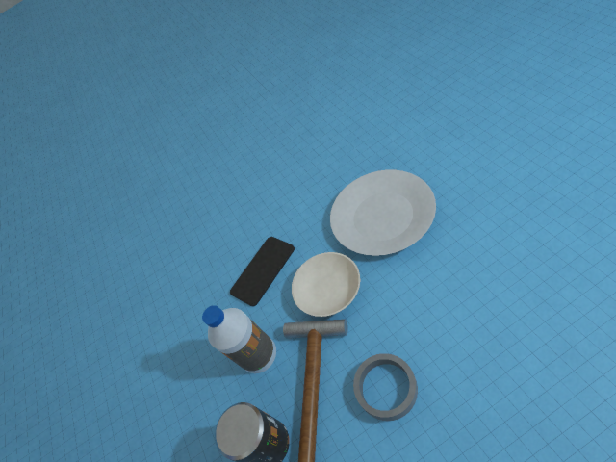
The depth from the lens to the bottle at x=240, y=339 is 65.9 cm.
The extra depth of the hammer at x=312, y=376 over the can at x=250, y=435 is 10.8 cm.
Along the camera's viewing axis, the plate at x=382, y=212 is 85.7 cm out.
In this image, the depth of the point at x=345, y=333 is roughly 72.4 cm.
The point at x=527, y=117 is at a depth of 88.0 cm.
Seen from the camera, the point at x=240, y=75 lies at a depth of 133.1 cm.
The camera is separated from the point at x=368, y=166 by 94.4 cm.
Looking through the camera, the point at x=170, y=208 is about 107.8 cm away.
